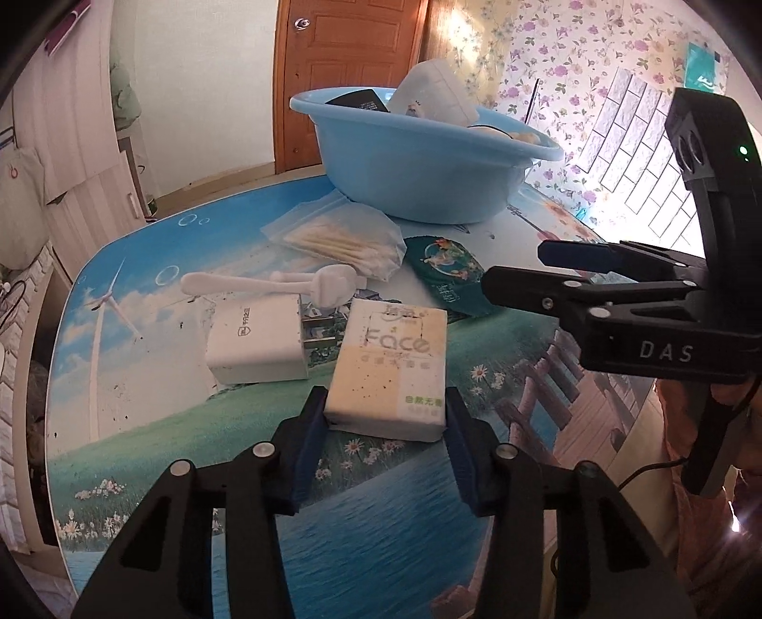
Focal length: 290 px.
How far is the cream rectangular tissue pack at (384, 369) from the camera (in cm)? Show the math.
Physical span ~ 4.5 cm
Edges: (336, 363), (444, 378)
Span in the image = sqrt((444 - 336)**2 + (378 - 363)**2) = 109 px
Distance from the camera = focal length * physical span / span in the image = 290 * 4.5 / 109 = 12.0 cm
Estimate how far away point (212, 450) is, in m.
0.106
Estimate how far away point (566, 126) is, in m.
0.935
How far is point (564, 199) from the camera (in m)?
1.132
